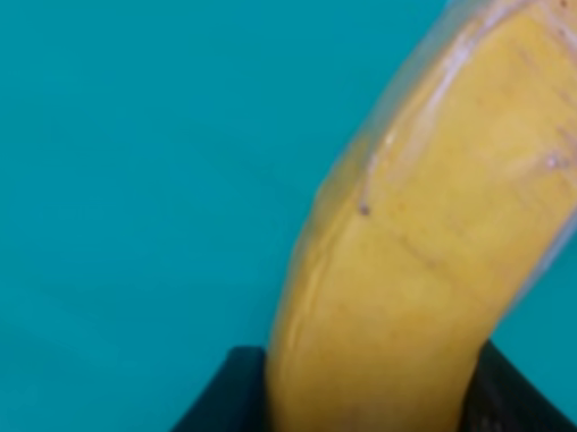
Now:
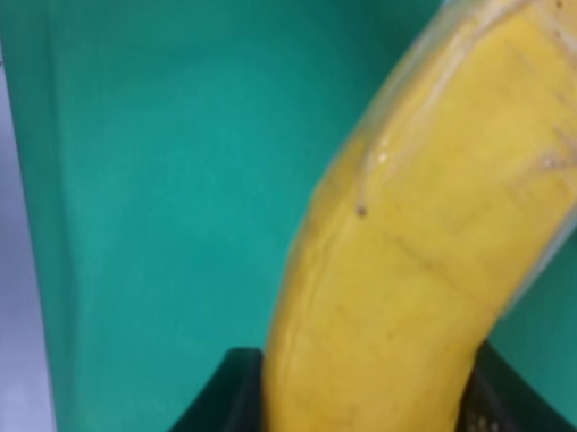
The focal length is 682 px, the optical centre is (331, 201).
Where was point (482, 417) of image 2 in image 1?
on the gripper
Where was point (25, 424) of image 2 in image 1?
out of view
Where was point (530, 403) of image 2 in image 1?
on the gripper
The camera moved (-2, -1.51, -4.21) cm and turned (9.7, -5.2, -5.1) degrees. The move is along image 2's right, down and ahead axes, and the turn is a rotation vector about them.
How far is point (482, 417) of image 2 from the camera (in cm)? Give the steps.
Match in image 1: it moves with the camera, so can't triangulate
Depth ≈ 10.1 cm
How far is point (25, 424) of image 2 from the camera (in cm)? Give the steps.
Match in image 1: out of view, so can't triangulate
Depth ≈ 26.9 cm
